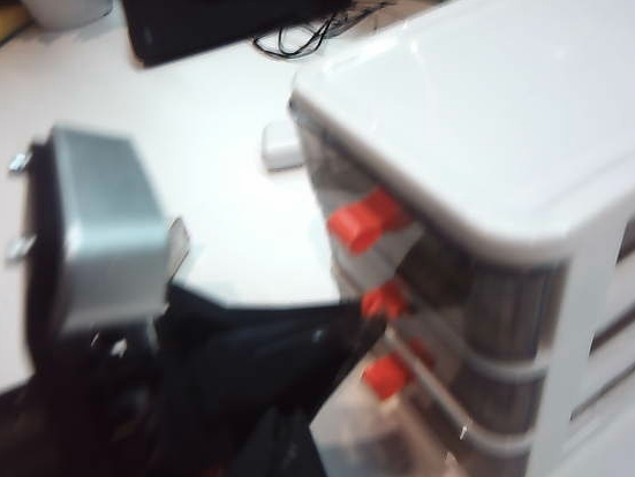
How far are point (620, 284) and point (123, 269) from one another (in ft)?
0.483

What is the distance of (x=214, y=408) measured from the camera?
0.545ft

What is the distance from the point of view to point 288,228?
38.6cm

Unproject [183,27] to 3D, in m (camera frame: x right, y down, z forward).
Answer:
(-0.167, -0.265, 0.661)

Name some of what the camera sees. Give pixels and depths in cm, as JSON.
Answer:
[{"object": "drawer", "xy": [513, 126], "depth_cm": 16.0}, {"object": "small white oval case", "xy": [282, 144], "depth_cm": 43.3}]

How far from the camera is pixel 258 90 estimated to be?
0.554 metres

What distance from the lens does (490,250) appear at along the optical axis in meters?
0.132

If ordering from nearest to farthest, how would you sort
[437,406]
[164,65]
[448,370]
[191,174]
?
[448,370], [437,406], [191,174], [164,65]

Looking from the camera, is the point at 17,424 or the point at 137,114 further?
the point at 137,114

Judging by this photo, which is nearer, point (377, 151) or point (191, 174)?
point (377, 151)

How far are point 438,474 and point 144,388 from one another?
149 mm

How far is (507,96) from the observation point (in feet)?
0.568

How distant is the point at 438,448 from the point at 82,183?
0.205 metres

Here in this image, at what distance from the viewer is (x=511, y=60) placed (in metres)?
0.190

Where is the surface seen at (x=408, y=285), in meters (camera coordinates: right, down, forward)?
(0.034, 0.017, 0.193)

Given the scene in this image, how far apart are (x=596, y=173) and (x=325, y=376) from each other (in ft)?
0.382

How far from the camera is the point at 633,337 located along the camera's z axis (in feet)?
0.677

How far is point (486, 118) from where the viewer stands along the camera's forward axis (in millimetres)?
165
